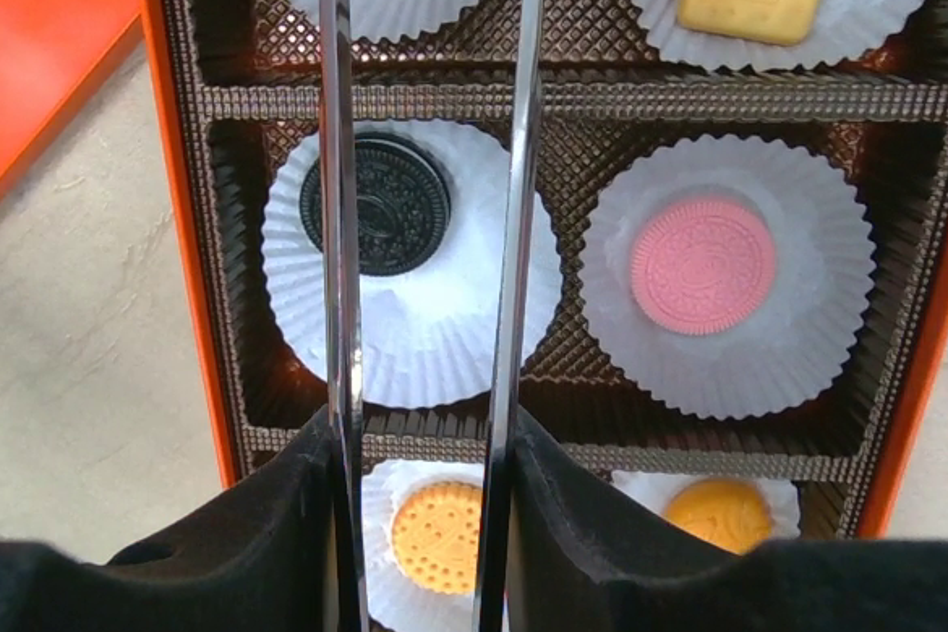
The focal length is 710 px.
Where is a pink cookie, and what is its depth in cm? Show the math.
Position in the image: (702, 274)
Opposite edges: (631, 265), (775, 265)
Span in the image = 775 − 631 = 144 px
Actual span ≈ 4.4 cm
Depth = focal length × actual span / span in the image = 710 × 4.4 / 144 = 21.7 cm
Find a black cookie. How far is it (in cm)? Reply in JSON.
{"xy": [401, 185], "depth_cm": 20.9}
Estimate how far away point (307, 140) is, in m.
0.211
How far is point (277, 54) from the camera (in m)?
0.204
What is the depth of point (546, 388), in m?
0.236
